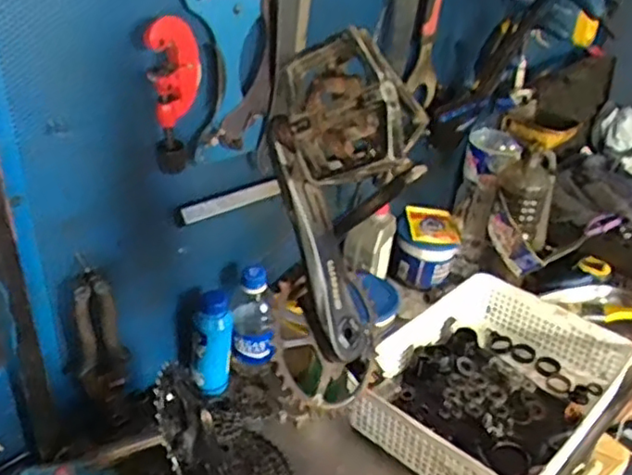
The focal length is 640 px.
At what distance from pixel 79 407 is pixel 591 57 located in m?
1.202

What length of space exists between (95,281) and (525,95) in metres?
0.823

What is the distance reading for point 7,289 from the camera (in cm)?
58.6

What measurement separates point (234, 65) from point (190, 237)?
0.663 ft

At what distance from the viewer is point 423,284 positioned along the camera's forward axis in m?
1.080

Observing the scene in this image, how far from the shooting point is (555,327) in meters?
0.925

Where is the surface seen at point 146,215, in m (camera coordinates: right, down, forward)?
(-0.183, -0.024, 0.689)

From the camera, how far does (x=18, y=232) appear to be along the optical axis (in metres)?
0.590

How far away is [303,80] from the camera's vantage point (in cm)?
48.9

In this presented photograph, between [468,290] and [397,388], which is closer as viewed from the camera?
[397,388]

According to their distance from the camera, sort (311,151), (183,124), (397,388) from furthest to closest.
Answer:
(397,388) → (183,124) → (311,151)

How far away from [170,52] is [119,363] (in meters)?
0.343

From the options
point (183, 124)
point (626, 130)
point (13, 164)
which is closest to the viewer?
point (13, 164)

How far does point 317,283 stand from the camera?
525 millimetres

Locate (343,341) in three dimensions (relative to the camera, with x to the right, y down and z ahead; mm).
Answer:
(23, 88, 539)

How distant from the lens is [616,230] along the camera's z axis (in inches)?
46.29

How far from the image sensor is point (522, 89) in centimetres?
113.3

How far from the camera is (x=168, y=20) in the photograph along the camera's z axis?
58.4 cm

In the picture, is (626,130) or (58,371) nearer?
(58,371)

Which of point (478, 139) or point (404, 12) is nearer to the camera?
point (404, 12)

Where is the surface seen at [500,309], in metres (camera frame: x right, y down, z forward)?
(0.285, 0.111, 0.981)

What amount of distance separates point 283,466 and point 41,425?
0.886ft

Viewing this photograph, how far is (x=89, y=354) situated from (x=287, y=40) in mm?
403
